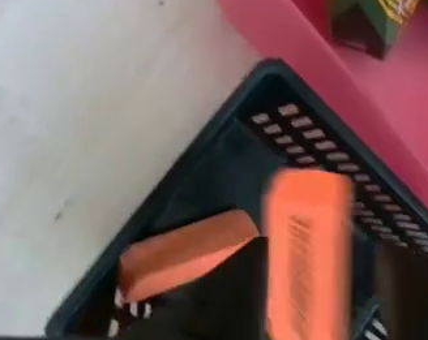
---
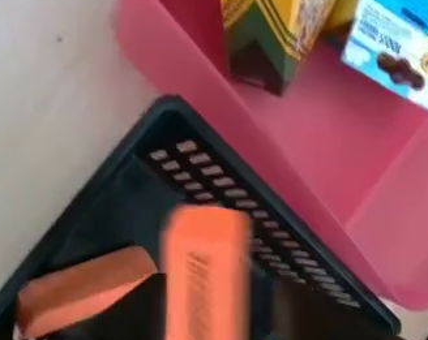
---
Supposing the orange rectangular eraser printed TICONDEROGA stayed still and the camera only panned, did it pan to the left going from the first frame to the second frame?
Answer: No
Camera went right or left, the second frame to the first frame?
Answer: Left
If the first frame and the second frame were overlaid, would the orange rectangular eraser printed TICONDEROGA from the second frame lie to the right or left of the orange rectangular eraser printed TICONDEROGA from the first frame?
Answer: Left
